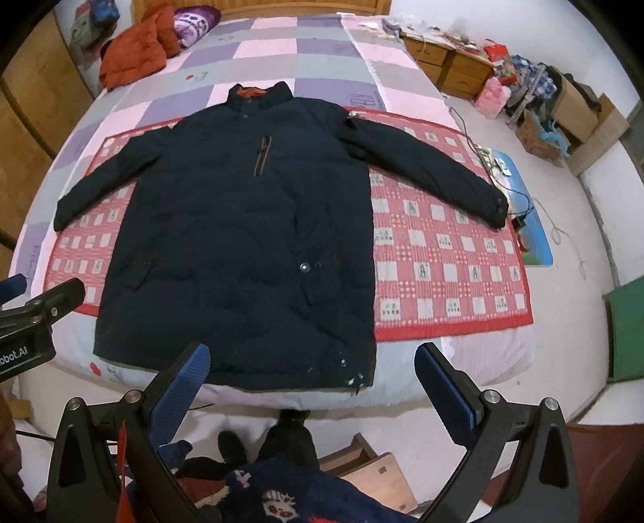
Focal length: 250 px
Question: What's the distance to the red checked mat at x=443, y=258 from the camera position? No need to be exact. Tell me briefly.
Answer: Depth: 53cm.

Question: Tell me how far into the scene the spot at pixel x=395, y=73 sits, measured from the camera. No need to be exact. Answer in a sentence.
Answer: That's 85cm.

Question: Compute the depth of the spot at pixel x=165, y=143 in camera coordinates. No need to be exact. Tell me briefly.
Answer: 58cm from the camera.

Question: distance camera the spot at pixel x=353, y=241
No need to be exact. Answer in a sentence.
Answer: That's 51cm.

